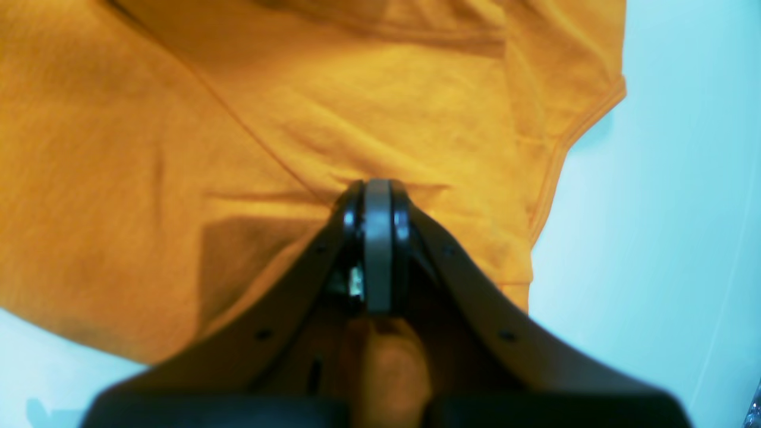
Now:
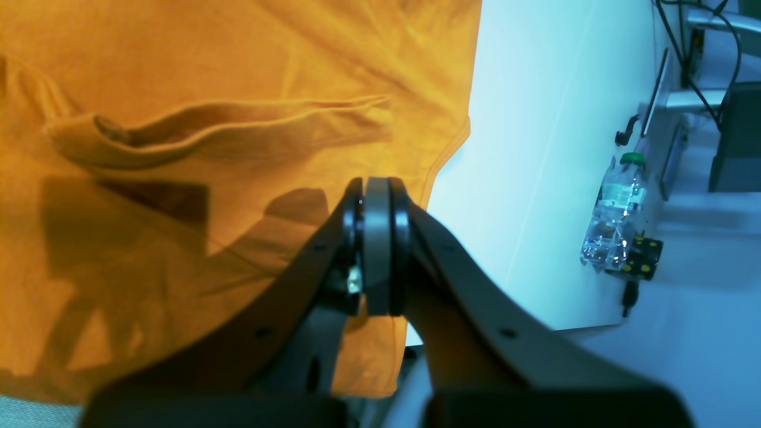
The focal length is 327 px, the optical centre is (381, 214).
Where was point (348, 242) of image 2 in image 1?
on the gripper
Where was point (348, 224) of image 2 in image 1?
on the gripper
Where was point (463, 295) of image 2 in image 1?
on the gripper
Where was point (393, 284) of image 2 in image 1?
on the gripper
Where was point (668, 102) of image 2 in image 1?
out of view
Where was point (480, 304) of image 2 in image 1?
on the gripper
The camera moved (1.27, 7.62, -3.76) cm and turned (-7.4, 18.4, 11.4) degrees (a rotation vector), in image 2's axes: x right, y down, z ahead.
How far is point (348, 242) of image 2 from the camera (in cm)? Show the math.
Match in image 1: it moves with the camera, so can't triangulate
Depth ≈ 9.3 cm
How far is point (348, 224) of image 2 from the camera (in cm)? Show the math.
Match in image 1: it moves with the camera, so can't triangulate
Depth ≈ 9.5 cm
